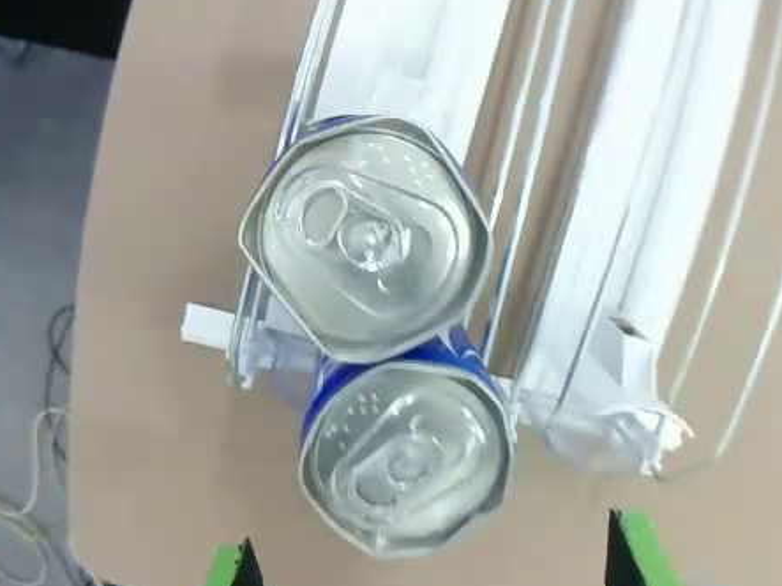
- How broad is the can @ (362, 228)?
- 4.7 cm.
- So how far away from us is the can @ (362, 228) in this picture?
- 13.2 cm.
